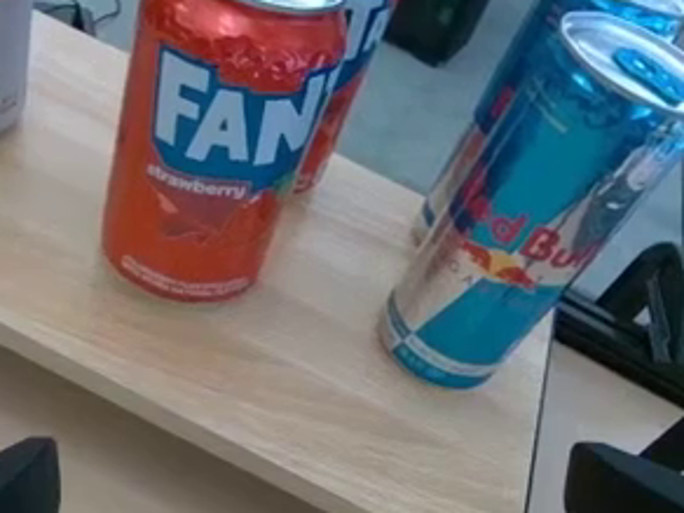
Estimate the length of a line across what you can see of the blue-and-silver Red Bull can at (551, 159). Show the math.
True span ≈ 13.9 cm
Edge pixels: (388, 352), (657, 36)
Span in pixels = √((657 − 388)² + (352 − 36)²) = 415 px
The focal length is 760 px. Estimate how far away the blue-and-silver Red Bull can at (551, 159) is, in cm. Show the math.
Distance = focal length × true span / span in pixels = 760 × 13.9 / 415 = 25.5 cm
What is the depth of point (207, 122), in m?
0.223
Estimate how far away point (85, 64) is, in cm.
38.1
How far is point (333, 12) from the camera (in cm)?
21.6
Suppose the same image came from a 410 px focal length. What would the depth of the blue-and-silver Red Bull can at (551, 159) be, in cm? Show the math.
Distance = focal length × true span / span in pixels = 410 × 13.9 / 415 = 13.7 cm
